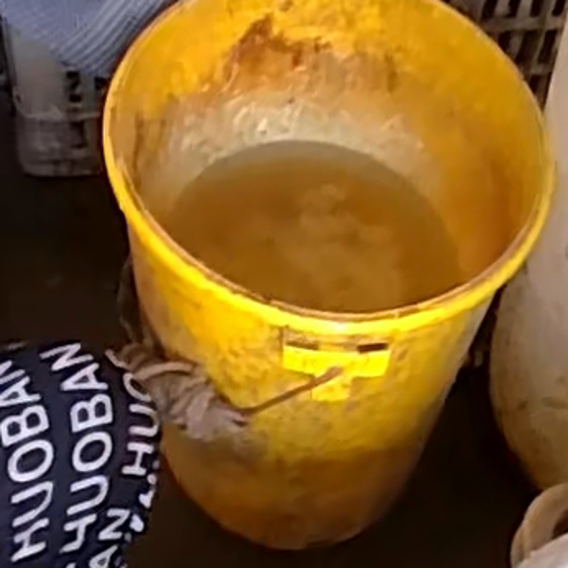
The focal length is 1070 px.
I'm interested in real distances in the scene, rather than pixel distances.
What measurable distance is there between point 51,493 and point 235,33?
0.448 m

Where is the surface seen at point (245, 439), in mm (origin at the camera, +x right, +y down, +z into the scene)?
(-26, 106, 734)

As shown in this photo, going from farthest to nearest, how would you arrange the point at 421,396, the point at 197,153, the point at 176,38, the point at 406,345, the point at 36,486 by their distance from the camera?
the point at 197,153
the point at 176,38
the point at 421,396
the point at 406,345
the point at 36,486

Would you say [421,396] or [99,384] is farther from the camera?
[421,396]

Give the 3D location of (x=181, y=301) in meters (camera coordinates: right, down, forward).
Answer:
(-0.065, 0.011, 0.674)

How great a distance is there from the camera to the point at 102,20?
2.750 feet

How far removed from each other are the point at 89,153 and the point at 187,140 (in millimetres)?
260

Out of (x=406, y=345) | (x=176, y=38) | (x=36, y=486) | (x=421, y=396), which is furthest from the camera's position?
(x=176, y=38)

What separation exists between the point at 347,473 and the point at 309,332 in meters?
0.192

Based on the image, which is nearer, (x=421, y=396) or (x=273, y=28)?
(x=421, y=396)

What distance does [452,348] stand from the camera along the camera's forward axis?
68.6 cm

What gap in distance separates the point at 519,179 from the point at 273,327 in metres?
0.267

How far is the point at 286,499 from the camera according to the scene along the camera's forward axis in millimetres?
790

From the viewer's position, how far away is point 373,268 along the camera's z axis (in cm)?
92.9

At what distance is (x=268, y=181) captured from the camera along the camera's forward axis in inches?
36.96

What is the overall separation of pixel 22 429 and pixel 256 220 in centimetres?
47.7

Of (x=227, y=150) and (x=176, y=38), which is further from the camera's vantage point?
(x=227, y=150)

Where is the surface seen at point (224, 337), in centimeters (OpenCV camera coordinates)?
(-3.7, 3.3, 66.2)

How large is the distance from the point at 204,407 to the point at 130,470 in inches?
6.48

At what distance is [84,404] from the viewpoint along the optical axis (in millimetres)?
516

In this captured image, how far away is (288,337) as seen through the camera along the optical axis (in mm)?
611

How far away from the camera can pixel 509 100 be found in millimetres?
774

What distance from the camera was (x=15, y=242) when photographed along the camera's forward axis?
1251 millimetres
